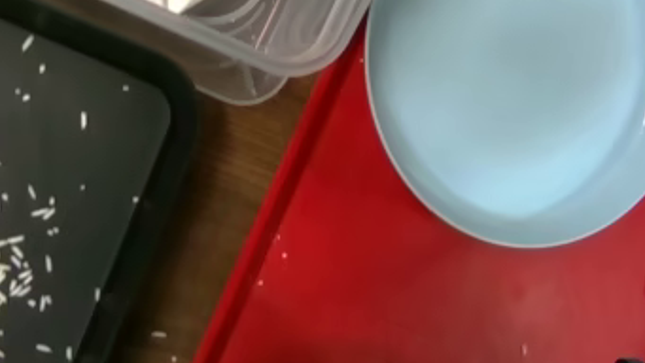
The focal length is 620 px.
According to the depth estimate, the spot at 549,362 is 34.3cm from the camera.
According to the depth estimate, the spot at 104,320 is 27.1cm from the camera.
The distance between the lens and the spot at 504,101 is 31.6cm.
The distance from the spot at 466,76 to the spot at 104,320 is 20.7cm.
